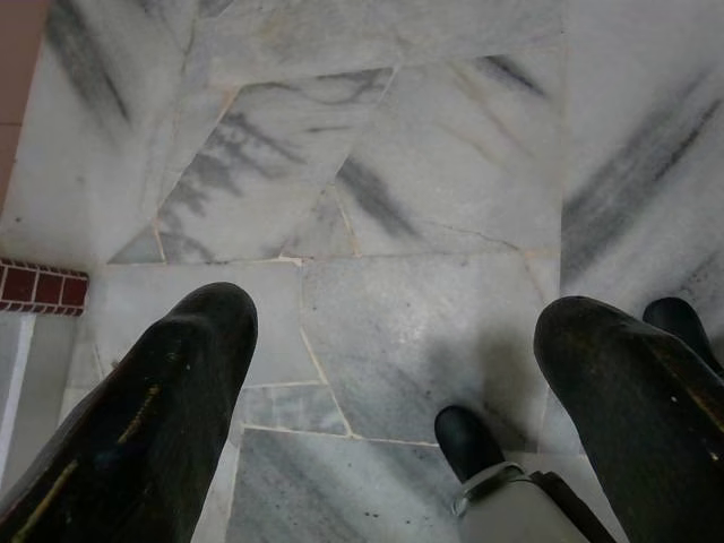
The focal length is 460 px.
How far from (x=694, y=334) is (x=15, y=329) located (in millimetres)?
951

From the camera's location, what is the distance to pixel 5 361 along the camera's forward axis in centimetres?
68.0

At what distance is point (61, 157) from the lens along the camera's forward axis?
826mm

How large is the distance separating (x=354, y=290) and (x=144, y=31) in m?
0.61

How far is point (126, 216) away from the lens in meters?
0.78

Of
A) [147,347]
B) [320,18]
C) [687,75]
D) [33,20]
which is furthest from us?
[33,20]

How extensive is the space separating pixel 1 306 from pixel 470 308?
0.66 metres

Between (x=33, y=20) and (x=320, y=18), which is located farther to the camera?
(x=33, y=20)

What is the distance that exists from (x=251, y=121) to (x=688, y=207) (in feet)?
2.18

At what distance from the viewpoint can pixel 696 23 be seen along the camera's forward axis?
659 millimetres

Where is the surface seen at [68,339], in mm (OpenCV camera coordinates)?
(-496, 115, 763)

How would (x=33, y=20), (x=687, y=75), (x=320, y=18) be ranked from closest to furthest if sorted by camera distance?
(x=687, y=75) → (x=320, y=18) → (x=33, y=20)

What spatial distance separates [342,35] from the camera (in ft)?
2.45

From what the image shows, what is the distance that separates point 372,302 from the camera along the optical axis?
0.68 metres

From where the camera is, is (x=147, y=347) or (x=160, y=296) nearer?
(x=147, y=347)

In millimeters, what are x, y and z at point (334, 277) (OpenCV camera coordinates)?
(-48, 10, 698)

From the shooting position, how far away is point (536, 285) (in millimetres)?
650

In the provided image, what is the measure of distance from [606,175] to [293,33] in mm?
543

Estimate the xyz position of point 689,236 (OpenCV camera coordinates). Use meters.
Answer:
(0.444, -0.047, 0.629)

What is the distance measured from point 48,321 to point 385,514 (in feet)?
1.97

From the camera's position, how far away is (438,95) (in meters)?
0.71

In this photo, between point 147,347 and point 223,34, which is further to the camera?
point 223,34

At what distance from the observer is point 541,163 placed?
2.197 ft
